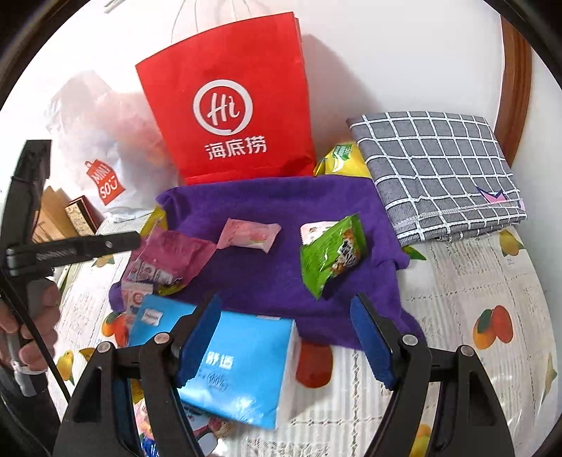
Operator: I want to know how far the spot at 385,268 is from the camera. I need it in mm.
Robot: About 200 millimetres
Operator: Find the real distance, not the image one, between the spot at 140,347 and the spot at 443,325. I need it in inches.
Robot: About 10.1 inches
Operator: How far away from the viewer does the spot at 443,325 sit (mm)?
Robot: About 172 millimetres
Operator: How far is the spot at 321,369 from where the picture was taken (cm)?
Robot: About 17.2 centimetres
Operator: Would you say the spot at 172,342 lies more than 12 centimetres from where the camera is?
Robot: No
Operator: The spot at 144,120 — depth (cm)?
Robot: About 28.7 centimetres
